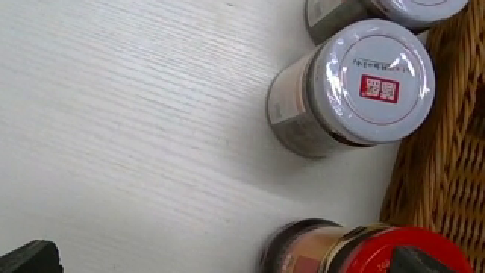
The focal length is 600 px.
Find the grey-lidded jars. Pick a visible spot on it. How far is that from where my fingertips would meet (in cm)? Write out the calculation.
Where the fingertips would meet: at (220, 258), depth ≈ 14.9 cm
Grey-lidded jars: at (370, 82), depth ≈ 28.9 cm
Ahead = object depth − fingertip depth = 28.9 − 14.9 = 14.0 cm
Right of the fingertips ≈ 6.8 cm
Down from the fingertips ≈ -6.9 cm
Straight-line distance = √(ahead² + right² + down²) = √(14.0² + 6.8² + (-6.9)²) = 17.0 cm
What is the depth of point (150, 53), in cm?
35.8
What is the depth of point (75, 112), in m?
0.35
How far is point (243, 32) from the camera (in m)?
0.37
